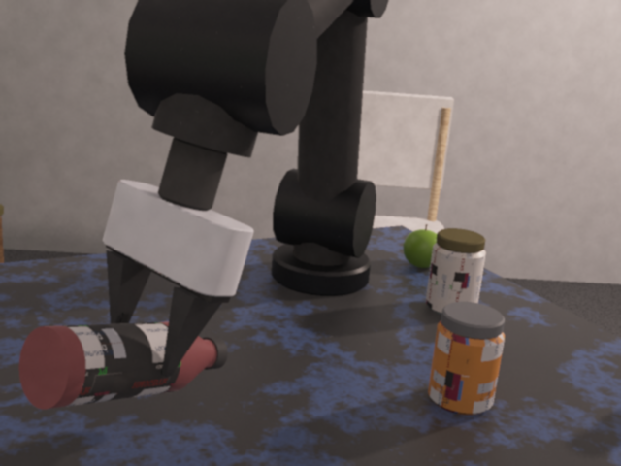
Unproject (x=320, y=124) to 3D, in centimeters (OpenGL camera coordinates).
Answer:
(1.3, 13.9, -96.7)

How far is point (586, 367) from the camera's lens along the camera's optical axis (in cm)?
88.4

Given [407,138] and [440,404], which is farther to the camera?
[407,138]

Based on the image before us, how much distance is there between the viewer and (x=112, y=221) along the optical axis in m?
0.635

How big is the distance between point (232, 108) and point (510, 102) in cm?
267.1

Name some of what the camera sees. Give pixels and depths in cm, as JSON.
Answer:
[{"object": "jar", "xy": [455, 268], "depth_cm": 96.7}]

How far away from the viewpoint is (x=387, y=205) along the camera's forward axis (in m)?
3.165

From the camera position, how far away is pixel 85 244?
10.361ft

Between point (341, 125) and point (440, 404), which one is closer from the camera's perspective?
point (440, 404)

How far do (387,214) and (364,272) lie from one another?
7.046 feet

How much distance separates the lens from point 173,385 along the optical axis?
0.639 meters

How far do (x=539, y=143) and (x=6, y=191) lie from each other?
2202 mm

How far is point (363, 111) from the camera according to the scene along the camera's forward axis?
2.283 meters

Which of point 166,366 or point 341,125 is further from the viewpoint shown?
point 341,125

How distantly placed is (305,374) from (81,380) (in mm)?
312

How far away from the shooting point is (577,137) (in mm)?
3110

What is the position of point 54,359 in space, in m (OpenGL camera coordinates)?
(-0.188, -0.093, -0.553)

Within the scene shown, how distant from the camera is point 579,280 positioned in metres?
3.311
